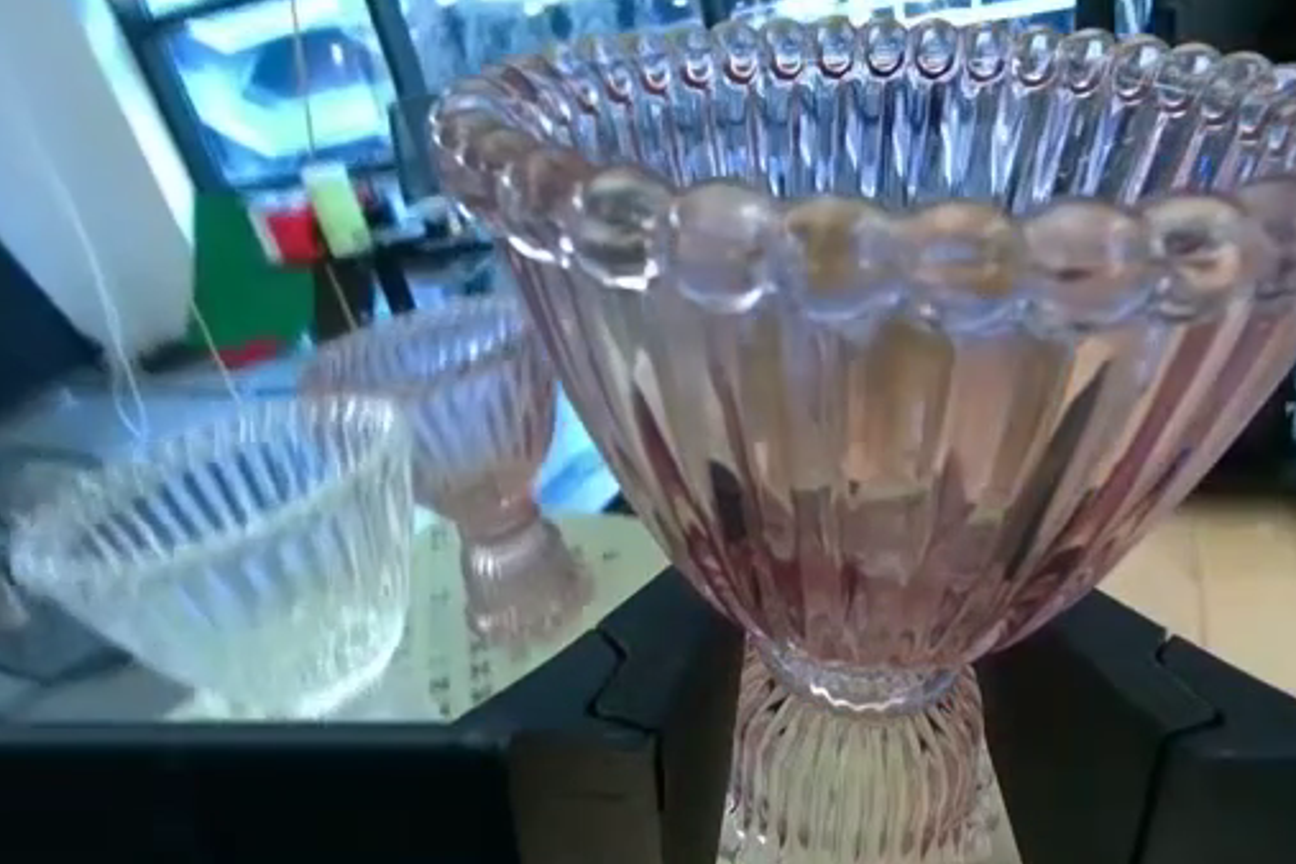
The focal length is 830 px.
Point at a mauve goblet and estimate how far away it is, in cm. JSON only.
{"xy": [939, 262], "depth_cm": 4.9}
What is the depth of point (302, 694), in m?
0.164
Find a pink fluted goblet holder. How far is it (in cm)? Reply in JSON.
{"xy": [451, 359], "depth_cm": 21.1}
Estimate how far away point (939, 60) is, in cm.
11.9
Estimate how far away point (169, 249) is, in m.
3.956
